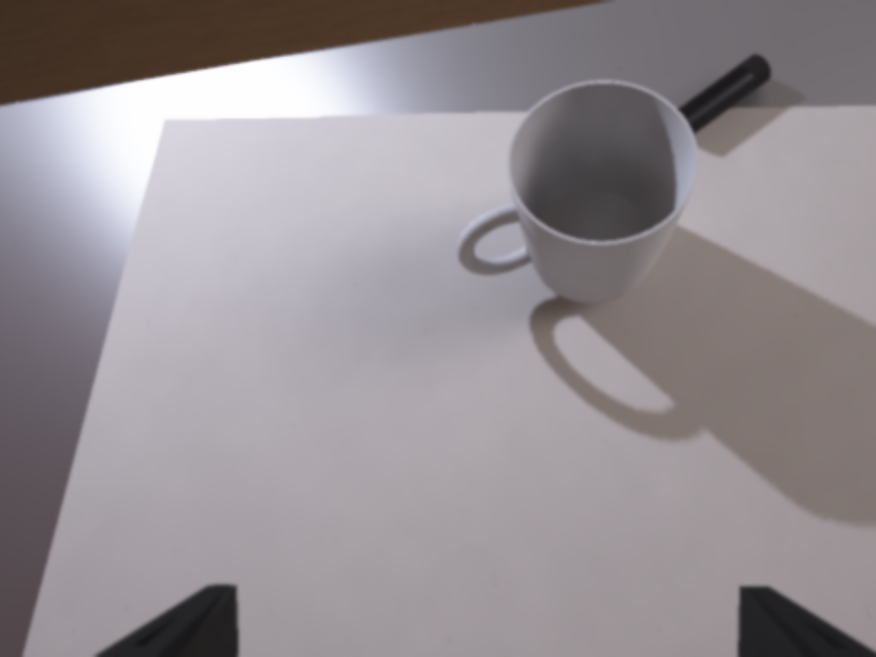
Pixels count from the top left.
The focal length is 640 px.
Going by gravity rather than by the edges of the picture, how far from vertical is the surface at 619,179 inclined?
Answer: roughly 6 degrees
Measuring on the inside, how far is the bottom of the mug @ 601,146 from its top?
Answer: roughly 3.9 inches
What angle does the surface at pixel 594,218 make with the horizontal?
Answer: roughly 0 degrees
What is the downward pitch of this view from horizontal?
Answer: roughly 69 degrees
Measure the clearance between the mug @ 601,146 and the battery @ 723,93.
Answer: roughly 2.3 inches
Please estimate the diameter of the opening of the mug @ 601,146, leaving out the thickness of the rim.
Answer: roughly 3.7 inches
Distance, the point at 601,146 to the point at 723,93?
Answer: roughly 4.1 inches
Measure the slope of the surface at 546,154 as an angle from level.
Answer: roughly 86 degrees
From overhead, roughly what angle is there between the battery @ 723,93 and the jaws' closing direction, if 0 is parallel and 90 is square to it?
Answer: roughly 36 degrees
